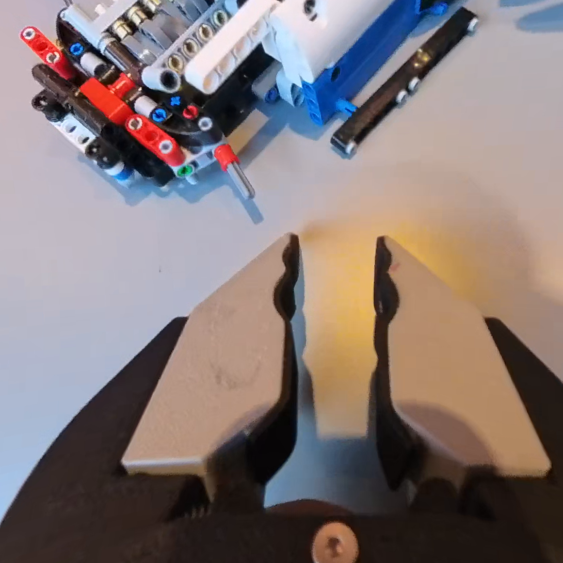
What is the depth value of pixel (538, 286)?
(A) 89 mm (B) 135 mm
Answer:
(B)
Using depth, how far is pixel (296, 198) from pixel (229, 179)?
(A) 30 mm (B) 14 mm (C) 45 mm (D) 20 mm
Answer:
(A)
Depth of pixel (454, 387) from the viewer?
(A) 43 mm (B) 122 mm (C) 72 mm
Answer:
(C)
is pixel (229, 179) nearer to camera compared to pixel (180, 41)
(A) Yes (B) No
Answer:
(B)
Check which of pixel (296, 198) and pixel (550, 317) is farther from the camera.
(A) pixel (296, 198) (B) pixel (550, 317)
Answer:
(A)
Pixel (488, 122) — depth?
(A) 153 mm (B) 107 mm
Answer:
(A)
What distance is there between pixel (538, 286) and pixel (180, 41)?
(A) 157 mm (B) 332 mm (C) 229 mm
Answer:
(A)
